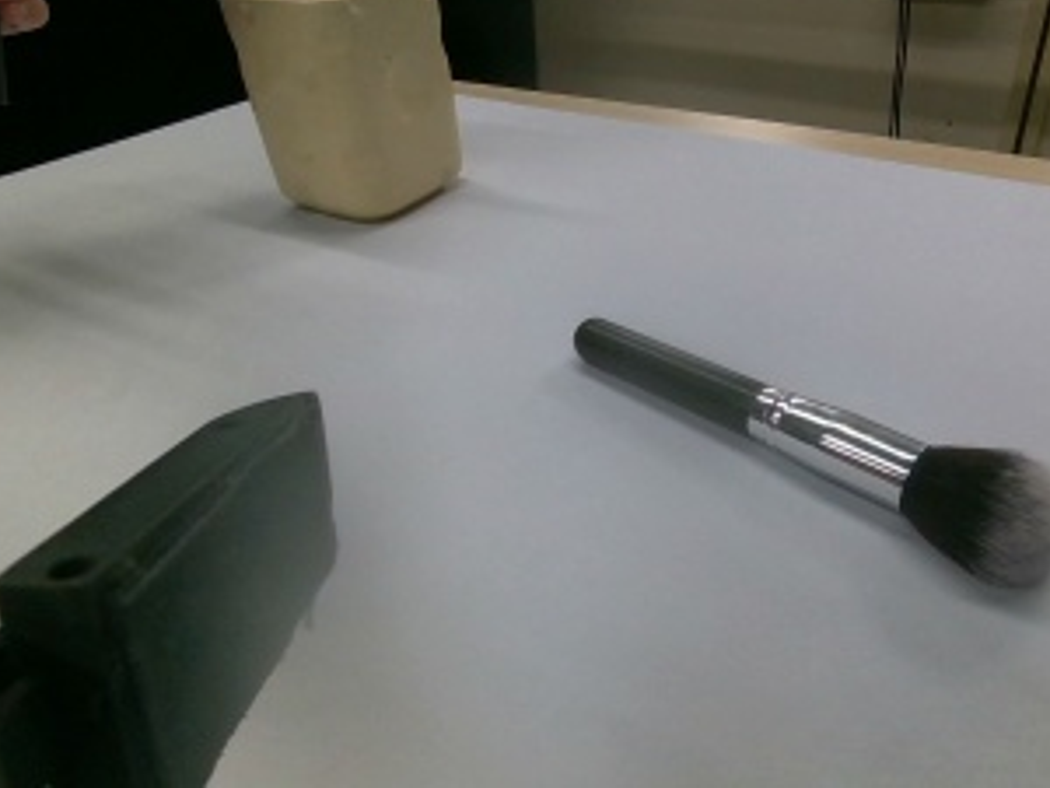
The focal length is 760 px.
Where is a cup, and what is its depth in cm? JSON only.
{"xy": [334, 29], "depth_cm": 33.6}
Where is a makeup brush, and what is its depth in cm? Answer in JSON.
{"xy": [978, 499], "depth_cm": 18.3}
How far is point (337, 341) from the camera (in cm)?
30.1
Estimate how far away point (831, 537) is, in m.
0.204
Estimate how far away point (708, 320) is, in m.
0.299
